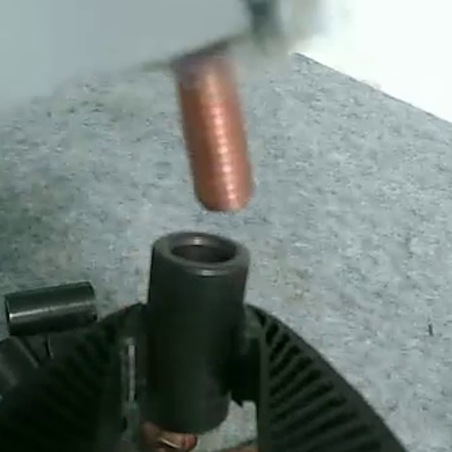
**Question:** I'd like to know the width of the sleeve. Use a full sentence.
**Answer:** To grasp the sleeve, the gripper must open about 1.9 centimetres.

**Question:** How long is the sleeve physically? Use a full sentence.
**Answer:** The longest side of the sleeve is approximately 4.1 centimetres.

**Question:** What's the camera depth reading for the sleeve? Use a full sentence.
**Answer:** Looking through the camera, the sleeve is about 11.3 centimetres away.

